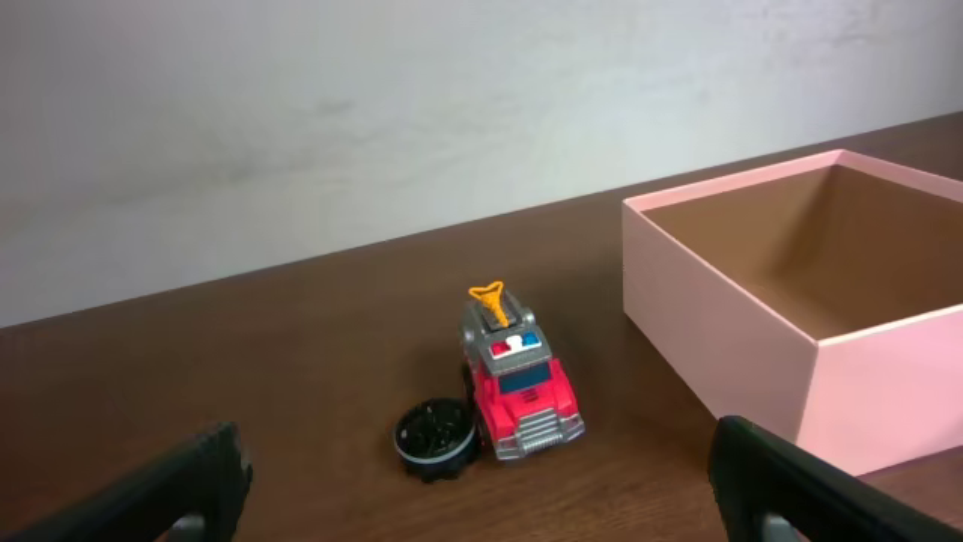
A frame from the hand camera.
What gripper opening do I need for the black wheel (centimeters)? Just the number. 5.3
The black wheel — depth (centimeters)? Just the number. 30.3
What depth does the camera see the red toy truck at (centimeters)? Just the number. 28.6
